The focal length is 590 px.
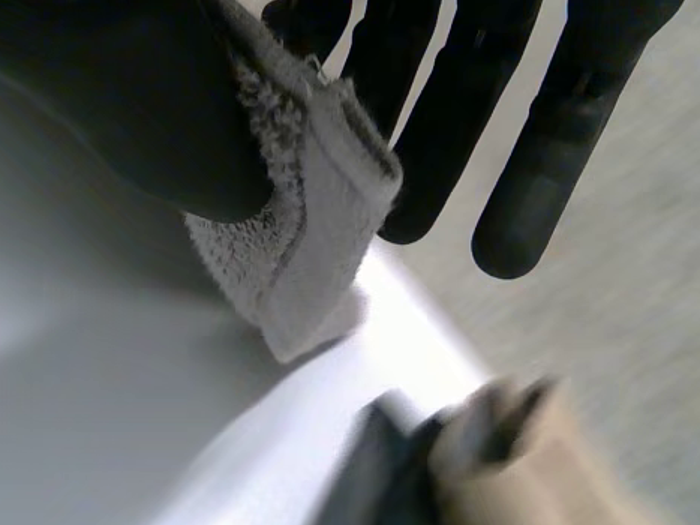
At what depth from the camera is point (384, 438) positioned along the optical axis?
34.8 centimetres

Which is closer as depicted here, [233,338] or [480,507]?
[480,507]

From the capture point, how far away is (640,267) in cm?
58.6

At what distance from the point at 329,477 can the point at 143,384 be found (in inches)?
4.63

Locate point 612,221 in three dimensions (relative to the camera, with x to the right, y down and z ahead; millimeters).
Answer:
(256, -40, 585)

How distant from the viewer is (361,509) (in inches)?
10.93

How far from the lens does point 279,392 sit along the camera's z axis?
333 millimetres

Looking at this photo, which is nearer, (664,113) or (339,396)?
(339,396)

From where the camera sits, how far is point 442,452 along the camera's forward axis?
0.972 feet

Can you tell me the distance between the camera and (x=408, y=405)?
0.454m

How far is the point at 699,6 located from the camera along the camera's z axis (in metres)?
0.529

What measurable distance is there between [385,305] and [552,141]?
43.6 centimetres

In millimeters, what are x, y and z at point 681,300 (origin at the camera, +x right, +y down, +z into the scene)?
(321, 37, 582)

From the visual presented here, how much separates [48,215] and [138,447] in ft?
0.400

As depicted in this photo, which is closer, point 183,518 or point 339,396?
point 183,518

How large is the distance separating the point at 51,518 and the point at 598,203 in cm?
54.1

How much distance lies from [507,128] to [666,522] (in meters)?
0.444

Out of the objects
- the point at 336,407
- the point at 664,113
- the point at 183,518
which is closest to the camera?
the point at 183,518

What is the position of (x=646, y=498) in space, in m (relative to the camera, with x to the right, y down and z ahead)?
(0.311, 0.248, 0.629)

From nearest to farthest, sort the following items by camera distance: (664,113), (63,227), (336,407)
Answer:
(63,227) → (336,407) → (664,113)

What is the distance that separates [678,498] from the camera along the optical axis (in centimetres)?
62.1

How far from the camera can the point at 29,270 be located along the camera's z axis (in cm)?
24.8

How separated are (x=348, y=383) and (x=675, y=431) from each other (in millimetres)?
400
